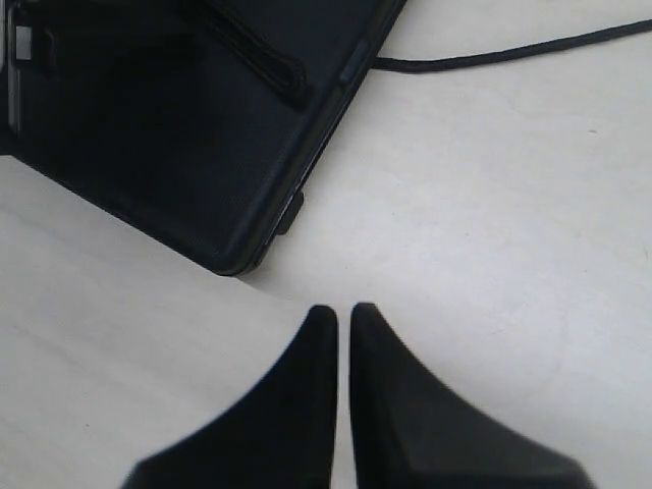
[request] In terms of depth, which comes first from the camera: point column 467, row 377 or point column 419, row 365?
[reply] Point column 419, row 365.
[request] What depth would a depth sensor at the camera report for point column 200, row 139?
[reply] 0.264 meters.
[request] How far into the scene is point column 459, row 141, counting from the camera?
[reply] 0.306 meters.
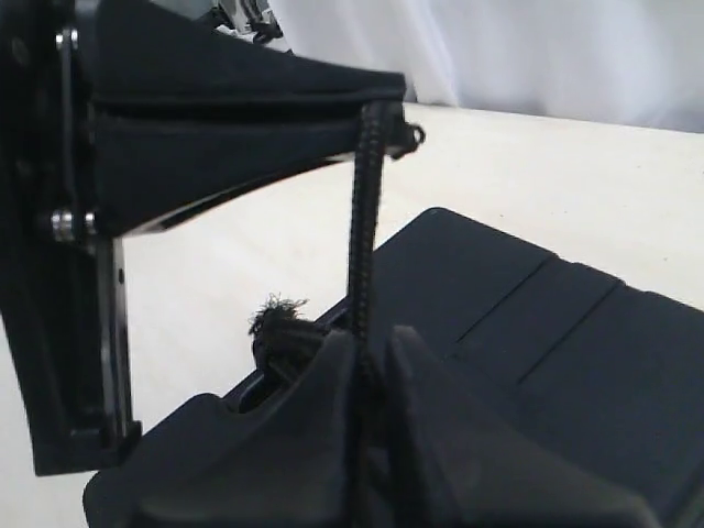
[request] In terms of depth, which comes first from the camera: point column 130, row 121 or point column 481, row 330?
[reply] Point column 130, row 121.
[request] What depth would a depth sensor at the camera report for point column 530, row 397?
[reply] 0.234 meters.
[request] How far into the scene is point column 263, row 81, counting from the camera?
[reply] 0.123 meters.
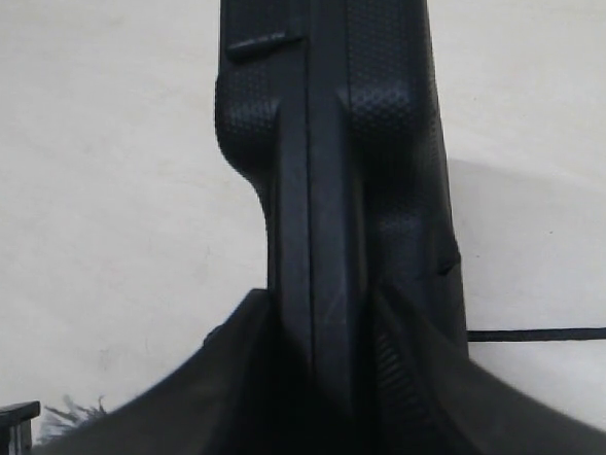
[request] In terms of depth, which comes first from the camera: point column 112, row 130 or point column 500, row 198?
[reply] Point column 500, row 198.
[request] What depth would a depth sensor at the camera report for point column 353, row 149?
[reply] 0.107 meters.
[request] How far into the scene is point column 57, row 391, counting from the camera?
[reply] 0.364 meters.
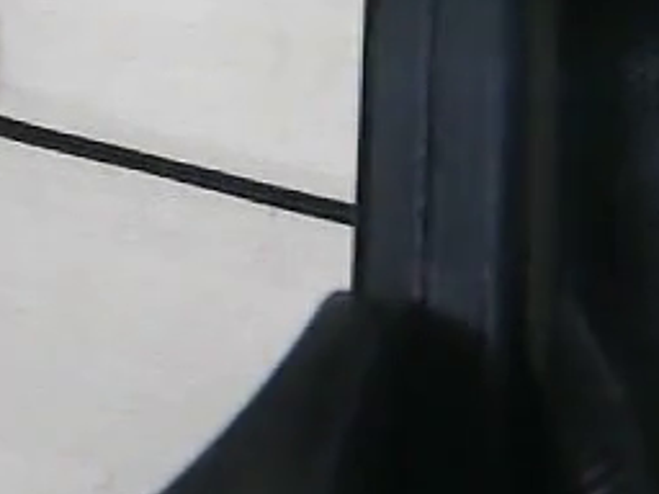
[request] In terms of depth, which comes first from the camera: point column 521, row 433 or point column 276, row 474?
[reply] Point column 276, row 474.
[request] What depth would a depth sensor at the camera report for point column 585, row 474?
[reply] 0.092 meters.
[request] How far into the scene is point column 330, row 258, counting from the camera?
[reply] 0.363 meters.
